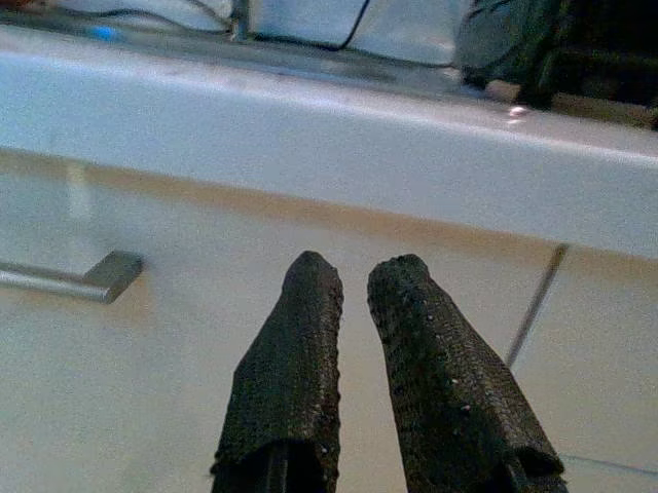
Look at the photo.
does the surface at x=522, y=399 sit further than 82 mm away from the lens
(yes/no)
no
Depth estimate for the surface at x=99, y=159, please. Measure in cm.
about 16.3 cm
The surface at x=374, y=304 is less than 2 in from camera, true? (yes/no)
no
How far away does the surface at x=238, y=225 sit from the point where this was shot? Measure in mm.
about 186 mm
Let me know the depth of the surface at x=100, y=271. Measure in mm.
about 192 mm
